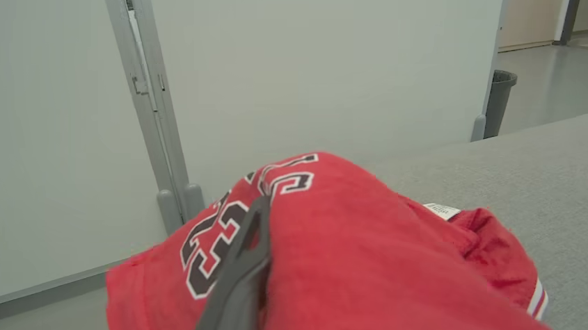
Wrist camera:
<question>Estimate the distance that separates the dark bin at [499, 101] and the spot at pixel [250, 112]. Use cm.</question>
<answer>92.5 cm.</answer>
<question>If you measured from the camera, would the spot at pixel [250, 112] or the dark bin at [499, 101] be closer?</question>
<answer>The spot at pixel [250, 112].</answer>
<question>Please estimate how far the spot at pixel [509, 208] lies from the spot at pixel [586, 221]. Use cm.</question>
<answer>7.5 cm.</answer>
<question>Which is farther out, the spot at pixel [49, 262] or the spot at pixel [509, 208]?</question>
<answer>The spot at pixel [49, 262].</answer>
